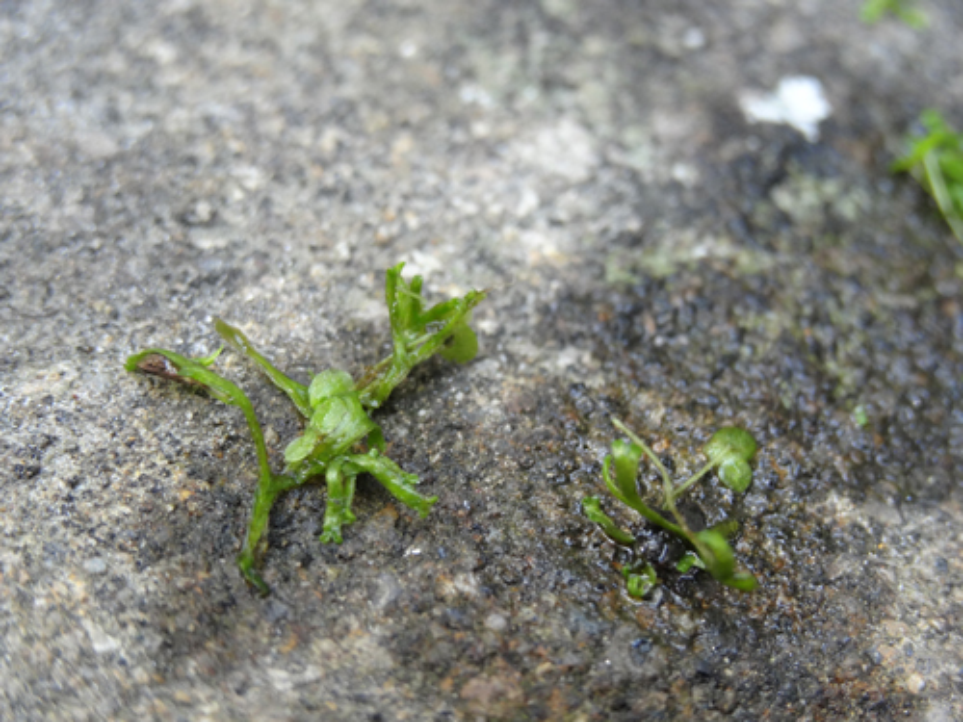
Prompt: width of the second green plant clump located at [334, 411]? Give it in cm.
Response: About 2.0 centimeters.

Prompt: Please determine how far apart the second green plant clump located at [334, 411] and the thin green stem located at [651, 457] are. Give it in cm.
Response: About 1.8 centimeters.

Prompt: For this image, determine the depth of the second green plant clump located at [334, 411]. Give it in cm.
Response: About 5.9 centimeters.

